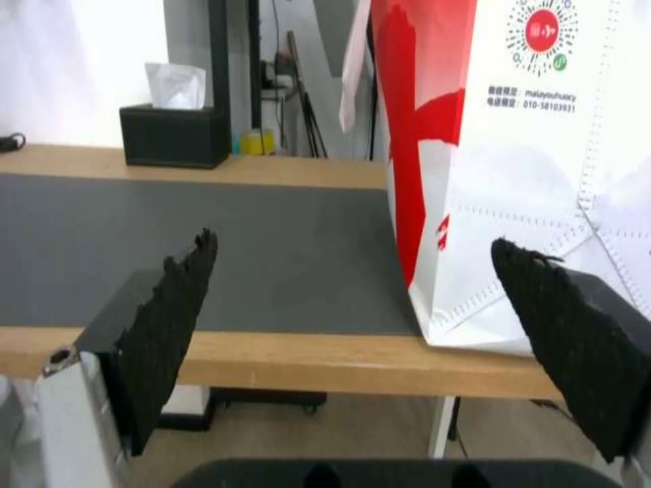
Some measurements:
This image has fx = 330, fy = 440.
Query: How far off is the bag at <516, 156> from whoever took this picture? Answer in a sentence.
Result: In this image, the depth of the bag at <516, 156> is roughly 221mm.
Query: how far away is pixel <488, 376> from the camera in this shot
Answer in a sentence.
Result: The distance between the camera and pixel <488, 376> comes out to 256mm.
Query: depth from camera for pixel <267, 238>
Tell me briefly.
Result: From the viewpoint of this photo, pixel <267, 238> is 448mm away.
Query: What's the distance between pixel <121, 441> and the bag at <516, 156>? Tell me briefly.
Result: Between pixel <121, 441> and the bag at <516, 156>, the distance is 240mm.
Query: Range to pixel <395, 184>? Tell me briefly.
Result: The camera sees pixel <395, 184> at a depth of 298mm.
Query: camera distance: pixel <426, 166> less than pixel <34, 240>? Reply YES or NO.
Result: YES
